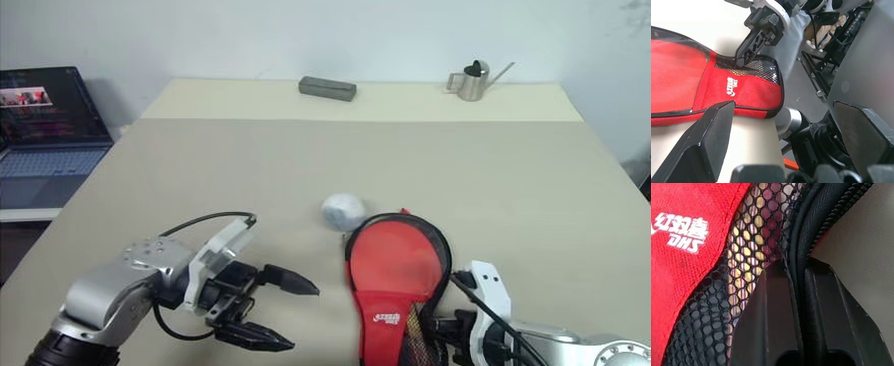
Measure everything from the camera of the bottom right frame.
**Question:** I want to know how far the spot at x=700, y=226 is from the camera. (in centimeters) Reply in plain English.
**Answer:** The spot at x=700, y=226 has a depth from the camera of 11.4 cm.

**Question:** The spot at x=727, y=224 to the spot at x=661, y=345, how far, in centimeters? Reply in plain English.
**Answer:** The straight-line distance between the spot at x=727, y=224 and the spot at x=661, y=345 is 6.5 cm.

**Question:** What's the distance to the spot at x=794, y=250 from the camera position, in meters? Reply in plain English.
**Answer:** The spot at x=794, y=250 sits 0.082 m from the camera.

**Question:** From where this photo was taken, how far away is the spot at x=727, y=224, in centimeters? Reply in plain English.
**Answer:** The estimated depth of the spot at x=727, y=224 from the camera is 10.5 cm.

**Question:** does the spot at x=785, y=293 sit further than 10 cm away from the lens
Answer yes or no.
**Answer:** no

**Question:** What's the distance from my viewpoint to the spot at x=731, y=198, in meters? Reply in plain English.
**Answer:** Relative to the camera, the spot at x=731, y=198 sits at a depth of 0.103 m.

